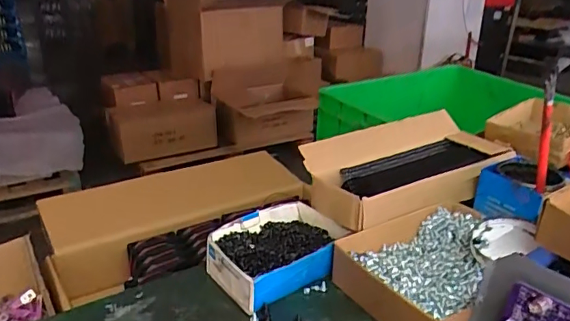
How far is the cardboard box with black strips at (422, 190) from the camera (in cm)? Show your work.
Edge pixels: (310, 202), (512, 149)
True size ~ 30.9 cm
Apparent size = sqrt((512 - 310)**2 + (202 - 149)**2) = 209 px
Focal length ~ 480 px
Depth = focal length * true size / apparent size = 480 * 30.9 / 209 = 71.0 cm
